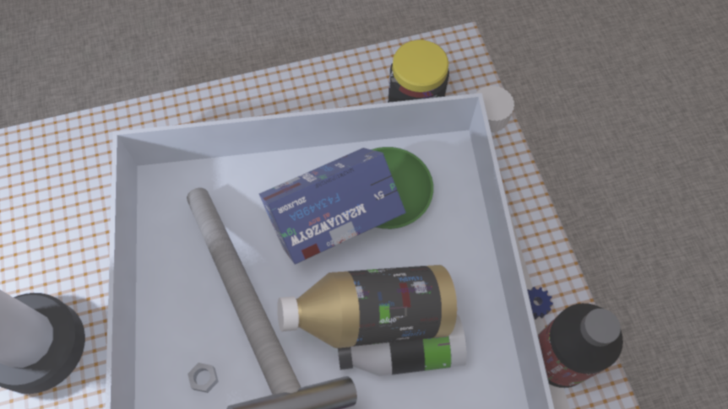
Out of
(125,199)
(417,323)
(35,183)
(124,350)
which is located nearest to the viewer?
(417,323)

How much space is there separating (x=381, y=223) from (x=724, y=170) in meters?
1.166

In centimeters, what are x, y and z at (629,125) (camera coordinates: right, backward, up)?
(61.2, -157.3, 18.3)

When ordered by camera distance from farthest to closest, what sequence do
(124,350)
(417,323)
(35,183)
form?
(35,183)
(124,350)
(417,323)

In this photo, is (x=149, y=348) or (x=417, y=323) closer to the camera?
(x=417, y=323)

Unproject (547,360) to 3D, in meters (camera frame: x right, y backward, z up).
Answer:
(0.175, -0.650, -0.149)

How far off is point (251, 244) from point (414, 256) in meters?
0.180

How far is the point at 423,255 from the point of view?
745 millimetres

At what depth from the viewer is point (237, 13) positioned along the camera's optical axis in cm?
170.1

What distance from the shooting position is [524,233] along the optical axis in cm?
76.0

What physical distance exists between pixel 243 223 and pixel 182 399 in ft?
0.646

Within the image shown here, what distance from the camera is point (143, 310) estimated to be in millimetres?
719

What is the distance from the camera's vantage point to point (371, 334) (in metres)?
0.595

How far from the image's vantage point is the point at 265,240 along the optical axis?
0.752 meters

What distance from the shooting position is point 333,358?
2.295ft

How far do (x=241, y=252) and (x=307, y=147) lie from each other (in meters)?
0.148

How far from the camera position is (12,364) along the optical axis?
0.650 meters

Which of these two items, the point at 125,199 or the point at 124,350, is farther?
the point at 125,199

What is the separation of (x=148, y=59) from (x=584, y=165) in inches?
41.54

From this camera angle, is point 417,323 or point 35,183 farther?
point 35,183

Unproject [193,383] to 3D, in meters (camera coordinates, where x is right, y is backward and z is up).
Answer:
(-0.169, -0.675, -0.178)

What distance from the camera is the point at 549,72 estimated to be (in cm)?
163.2

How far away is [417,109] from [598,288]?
32.90 inches
